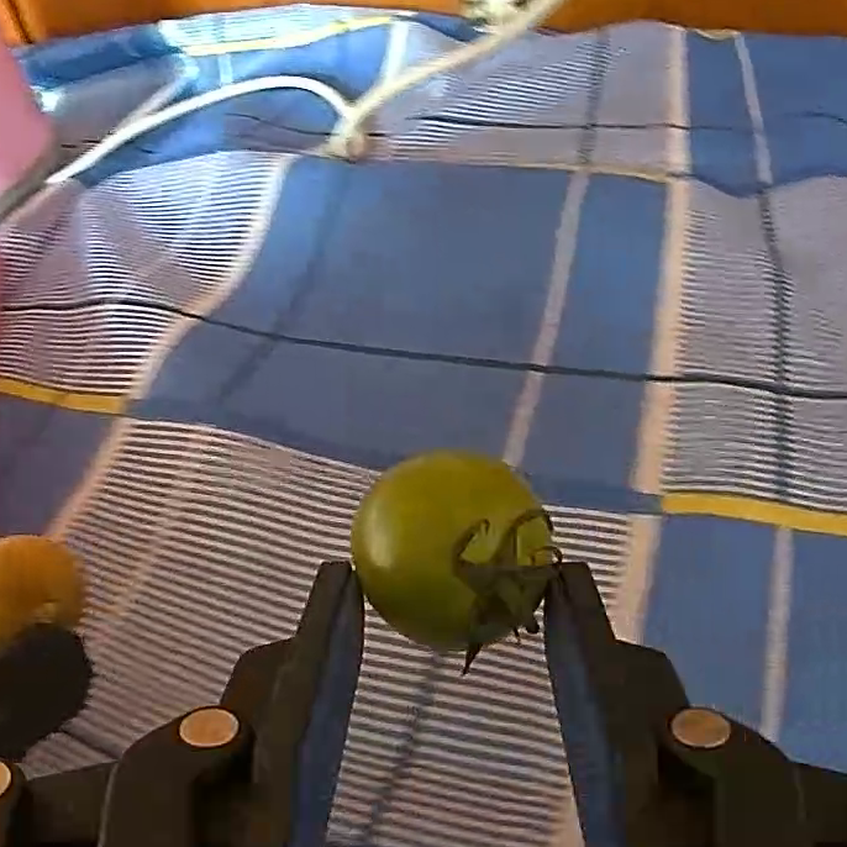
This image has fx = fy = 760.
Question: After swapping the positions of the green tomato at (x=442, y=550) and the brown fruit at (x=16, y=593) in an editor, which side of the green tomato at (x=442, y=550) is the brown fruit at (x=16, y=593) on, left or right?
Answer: Right

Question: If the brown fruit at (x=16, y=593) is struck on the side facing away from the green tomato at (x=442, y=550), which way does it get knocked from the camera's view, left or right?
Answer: Right

